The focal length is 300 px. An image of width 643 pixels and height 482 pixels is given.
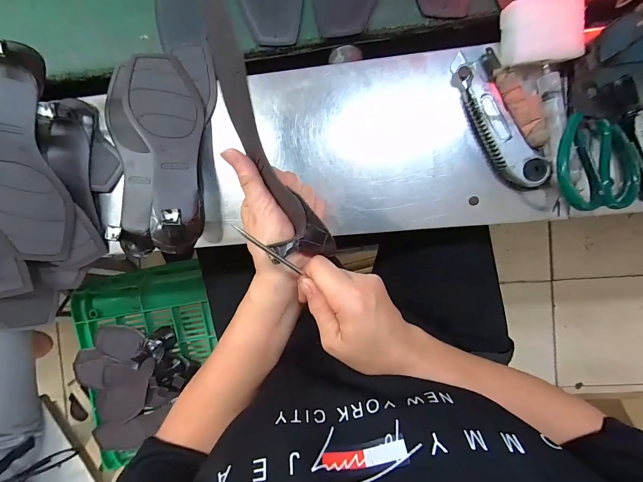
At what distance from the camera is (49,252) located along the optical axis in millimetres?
354

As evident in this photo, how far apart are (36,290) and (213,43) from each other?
0.39 meters

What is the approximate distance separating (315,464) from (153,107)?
37.7 centimetres

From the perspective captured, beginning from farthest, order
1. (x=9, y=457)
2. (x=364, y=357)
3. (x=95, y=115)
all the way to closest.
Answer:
(x=9, y=457) → (x=95, y=115) → (x=364, y=357)

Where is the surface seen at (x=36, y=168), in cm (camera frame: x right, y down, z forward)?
(-31.3, -8.0, 32.7)

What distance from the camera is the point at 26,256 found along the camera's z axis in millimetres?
349

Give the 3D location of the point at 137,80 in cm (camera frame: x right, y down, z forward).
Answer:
(-21.1, -18.4, 34.1)

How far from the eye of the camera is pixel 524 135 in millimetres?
314

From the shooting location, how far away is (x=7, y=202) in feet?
1.06

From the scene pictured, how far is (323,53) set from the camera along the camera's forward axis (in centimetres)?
36.9

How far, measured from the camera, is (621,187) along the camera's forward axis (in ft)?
1.09

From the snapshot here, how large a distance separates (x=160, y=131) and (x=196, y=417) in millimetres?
297

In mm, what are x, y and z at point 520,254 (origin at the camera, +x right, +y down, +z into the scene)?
(756, 50, 1130)

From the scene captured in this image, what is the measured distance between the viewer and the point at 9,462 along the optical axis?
55.3cm

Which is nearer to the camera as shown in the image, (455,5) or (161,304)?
(455,5)

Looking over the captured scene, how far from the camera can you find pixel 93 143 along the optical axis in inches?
14.34

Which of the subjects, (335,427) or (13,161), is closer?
(335,427)

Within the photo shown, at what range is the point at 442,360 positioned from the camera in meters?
0.26

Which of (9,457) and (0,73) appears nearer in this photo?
(0,73)

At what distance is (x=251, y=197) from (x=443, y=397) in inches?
8.29

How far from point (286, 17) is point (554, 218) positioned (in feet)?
1.30

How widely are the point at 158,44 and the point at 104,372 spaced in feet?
1.99

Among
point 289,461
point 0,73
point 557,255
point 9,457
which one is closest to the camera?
point 289,461
